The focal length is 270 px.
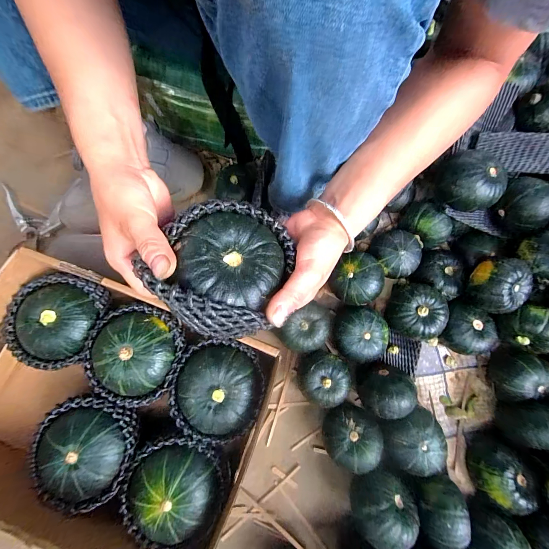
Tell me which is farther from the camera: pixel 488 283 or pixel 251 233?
pixel 488 283

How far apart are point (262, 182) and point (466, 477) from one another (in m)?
0.593

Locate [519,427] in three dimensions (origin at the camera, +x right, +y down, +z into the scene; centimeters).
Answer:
(39.2, 24.5, 42.5)

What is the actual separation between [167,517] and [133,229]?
0.972 ft

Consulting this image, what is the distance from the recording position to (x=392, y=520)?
35.9 cm

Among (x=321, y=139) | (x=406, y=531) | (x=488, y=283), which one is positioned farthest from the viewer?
(x=488, y=283)

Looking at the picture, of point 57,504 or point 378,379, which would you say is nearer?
point 57,504

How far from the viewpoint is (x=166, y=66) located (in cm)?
40.5

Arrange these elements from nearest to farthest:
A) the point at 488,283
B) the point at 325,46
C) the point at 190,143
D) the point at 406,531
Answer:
the point at 325,46 → the point at 406,531 → the point at 488,283 → the point at 190,143

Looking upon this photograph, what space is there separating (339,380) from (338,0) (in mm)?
426

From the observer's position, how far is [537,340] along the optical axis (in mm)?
426

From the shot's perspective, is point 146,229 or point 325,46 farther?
point 146,229

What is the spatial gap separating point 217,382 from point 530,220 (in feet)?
1.753

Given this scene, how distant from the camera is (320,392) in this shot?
16.43 inches

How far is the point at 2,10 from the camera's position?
0.934ft

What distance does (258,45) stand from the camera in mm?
139

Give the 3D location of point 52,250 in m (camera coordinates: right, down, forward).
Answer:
(-0.330, -0.035, 0.395)

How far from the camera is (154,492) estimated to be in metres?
0.282

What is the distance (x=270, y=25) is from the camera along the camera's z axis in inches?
4.85

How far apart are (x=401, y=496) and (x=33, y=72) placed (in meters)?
0.753

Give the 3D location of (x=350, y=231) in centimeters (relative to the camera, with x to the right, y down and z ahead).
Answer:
(7.2, -4.0, 24.9)

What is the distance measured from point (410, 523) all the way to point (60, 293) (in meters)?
0.552

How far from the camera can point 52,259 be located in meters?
0.319
